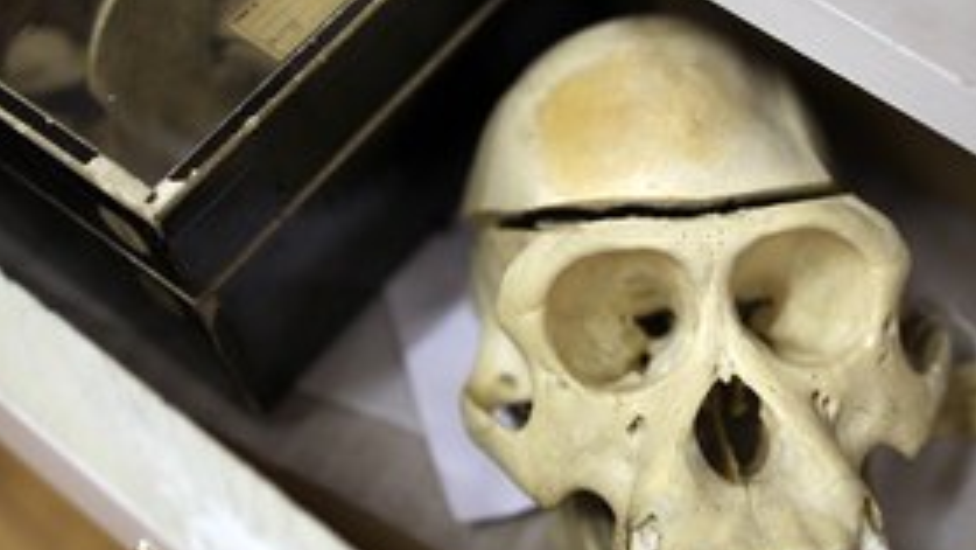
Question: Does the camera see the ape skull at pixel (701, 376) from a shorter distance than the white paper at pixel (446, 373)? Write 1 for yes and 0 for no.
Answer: 1

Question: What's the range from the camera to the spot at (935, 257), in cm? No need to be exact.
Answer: 65 centimeters

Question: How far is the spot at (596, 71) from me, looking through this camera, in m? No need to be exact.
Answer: 0.53 meters

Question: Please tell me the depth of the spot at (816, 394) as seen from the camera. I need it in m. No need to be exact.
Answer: 0.51 meters

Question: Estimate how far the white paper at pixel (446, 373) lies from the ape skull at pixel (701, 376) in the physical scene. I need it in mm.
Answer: 158 millimeters

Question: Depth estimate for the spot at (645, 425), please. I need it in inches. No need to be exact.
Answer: 20 inches

